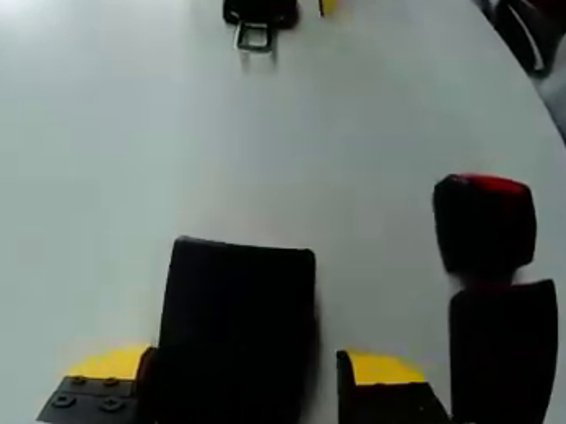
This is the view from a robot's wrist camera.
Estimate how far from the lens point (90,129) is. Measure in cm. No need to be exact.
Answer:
16 centimeters
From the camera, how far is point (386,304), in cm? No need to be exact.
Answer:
14 centimeters
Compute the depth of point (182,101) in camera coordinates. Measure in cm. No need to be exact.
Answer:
18 centimeters
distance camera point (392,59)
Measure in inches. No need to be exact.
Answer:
8 inches
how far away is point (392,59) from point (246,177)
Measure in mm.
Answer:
137 millimeters
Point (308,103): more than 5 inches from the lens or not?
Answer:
yes
